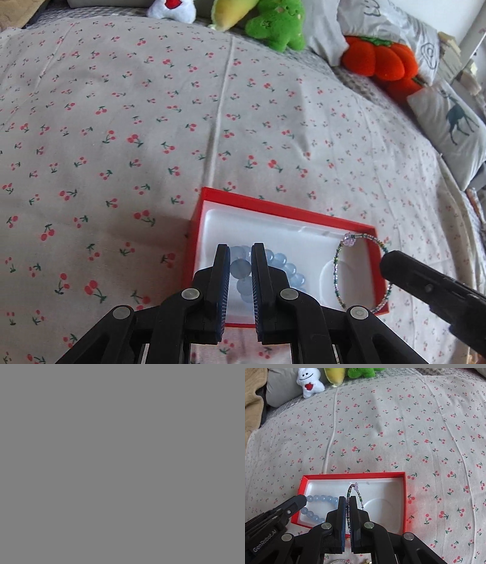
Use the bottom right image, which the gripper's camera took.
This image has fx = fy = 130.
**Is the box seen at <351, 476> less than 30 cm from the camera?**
yes

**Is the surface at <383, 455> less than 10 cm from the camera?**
no

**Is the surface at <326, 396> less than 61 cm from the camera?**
yes

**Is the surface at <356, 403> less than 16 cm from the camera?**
no

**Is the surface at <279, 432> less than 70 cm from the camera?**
yes

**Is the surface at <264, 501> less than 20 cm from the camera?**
no

